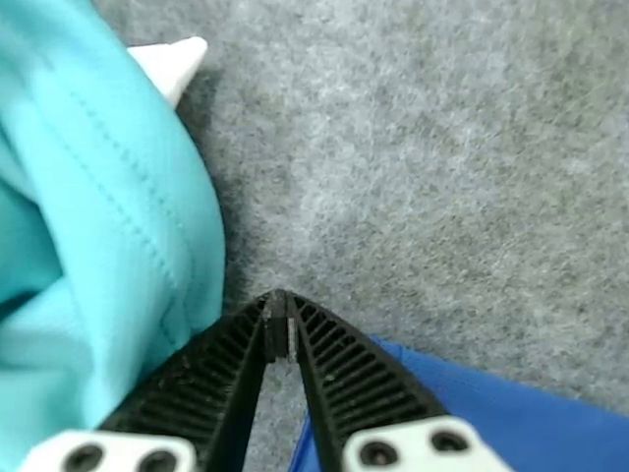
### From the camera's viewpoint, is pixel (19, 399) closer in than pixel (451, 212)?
yes

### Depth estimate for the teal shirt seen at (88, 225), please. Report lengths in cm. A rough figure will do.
9 cm

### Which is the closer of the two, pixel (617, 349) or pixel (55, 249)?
pixel (55, 249)

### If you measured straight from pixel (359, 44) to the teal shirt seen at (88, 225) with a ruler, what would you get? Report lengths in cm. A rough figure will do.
7 cm

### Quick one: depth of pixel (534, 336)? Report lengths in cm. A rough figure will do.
13 cm

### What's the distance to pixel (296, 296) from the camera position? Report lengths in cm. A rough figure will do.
12 cm

